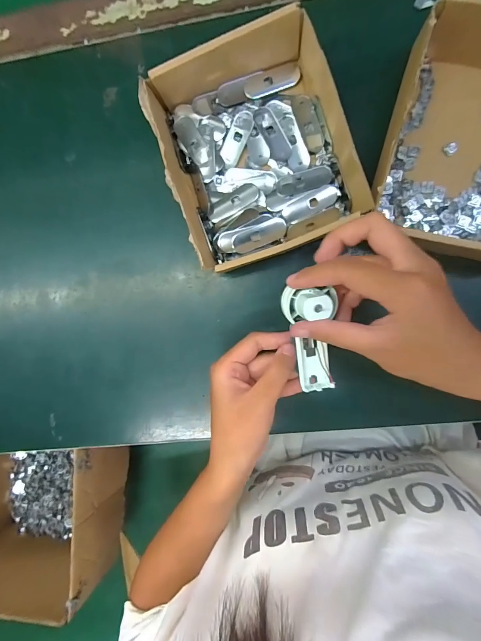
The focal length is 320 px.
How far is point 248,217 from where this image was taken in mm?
298

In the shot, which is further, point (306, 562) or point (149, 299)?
point (149, 299)

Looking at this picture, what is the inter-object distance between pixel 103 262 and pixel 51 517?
1126 mm

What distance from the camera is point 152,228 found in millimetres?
330

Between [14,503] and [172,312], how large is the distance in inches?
47.43

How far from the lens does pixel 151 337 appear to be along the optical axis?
33.3cm

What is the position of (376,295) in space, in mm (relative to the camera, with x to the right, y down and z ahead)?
(83, -15, 200)

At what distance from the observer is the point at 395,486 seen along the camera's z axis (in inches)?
10.71

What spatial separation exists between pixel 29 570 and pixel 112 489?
1.944 ft

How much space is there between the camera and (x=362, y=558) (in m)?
0.22

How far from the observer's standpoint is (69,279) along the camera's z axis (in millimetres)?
339

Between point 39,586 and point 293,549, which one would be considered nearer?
point 293,549

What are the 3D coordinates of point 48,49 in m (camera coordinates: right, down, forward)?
(-0.185, -0.261, 0.316)

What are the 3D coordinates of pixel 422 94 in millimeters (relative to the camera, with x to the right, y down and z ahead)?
(158, -196, 288)

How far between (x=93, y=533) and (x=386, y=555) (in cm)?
90.0

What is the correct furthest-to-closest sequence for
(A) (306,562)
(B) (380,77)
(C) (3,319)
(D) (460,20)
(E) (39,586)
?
(E) (39,586)
(C) (3,319)
(B) (380,77)
(D) (460,20)
(A) (306,562)

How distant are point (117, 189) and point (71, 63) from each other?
0.397 ft

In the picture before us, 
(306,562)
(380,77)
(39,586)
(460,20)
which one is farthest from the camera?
(39,586)

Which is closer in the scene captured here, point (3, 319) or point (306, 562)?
point (306, 562)

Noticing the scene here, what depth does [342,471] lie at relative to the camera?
336 millimetres

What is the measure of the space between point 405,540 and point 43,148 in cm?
46.7

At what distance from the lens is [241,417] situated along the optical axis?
0.26m

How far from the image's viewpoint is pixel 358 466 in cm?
33.9
